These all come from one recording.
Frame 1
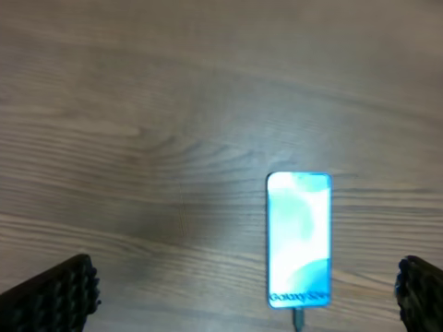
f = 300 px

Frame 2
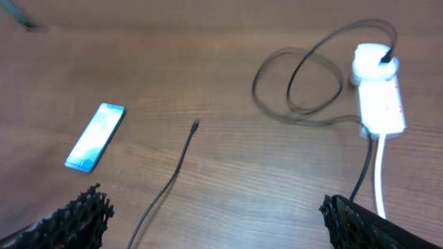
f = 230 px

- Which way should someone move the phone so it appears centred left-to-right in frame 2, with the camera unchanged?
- Right.
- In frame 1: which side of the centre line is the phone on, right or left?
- Right.
